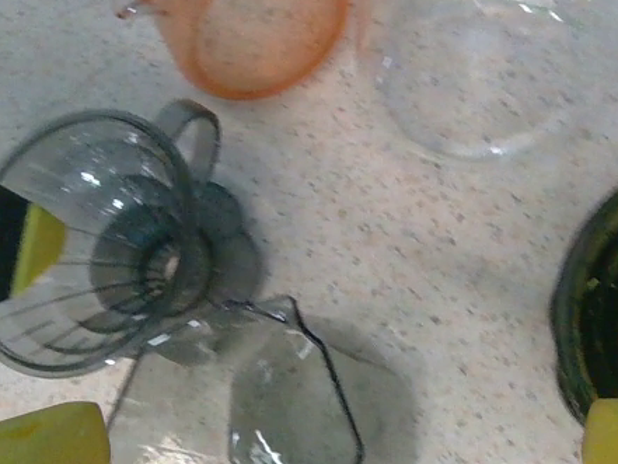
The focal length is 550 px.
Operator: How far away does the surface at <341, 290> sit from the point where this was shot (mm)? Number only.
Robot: 261
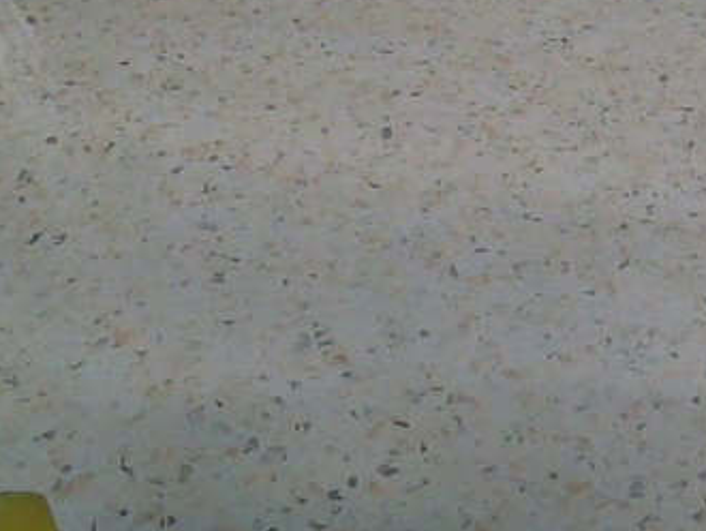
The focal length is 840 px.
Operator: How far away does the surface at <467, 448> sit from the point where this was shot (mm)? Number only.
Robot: 183
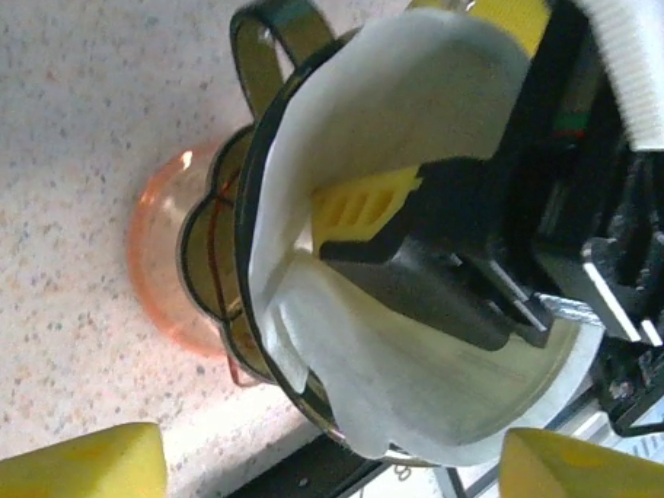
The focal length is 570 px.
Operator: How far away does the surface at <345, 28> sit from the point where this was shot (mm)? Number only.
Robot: 313
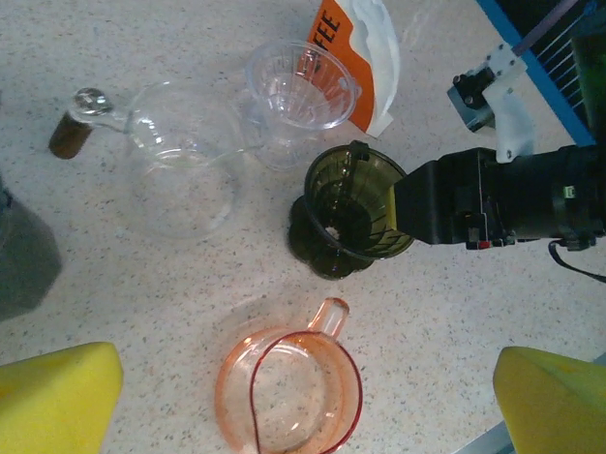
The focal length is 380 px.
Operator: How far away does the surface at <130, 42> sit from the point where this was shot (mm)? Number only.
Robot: 410
